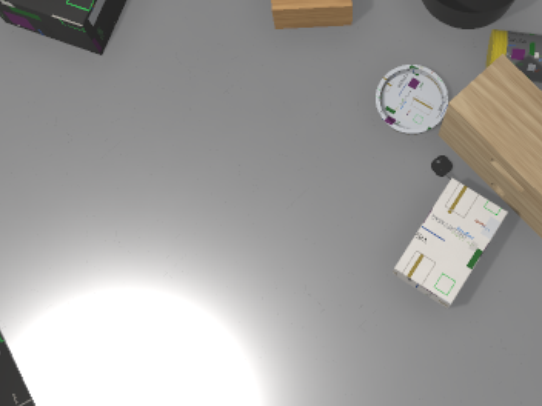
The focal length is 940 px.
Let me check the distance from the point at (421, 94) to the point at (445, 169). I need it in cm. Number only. 9.1
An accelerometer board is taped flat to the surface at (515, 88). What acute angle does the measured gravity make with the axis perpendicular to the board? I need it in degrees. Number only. 0
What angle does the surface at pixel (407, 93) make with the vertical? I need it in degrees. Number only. 90
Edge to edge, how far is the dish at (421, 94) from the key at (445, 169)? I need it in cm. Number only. 3.0
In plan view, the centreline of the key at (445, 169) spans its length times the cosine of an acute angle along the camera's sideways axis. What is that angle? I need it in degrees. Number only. 52
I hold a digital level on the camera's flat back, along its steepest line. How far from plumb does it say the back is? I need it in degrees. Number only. 77
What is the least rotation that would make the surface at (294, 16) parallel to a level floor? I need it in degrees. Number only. 89
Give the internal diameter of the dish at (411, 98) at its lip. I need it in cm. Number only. 7.1
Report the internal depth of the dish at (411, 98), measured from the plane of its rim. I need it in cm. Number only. 1.0
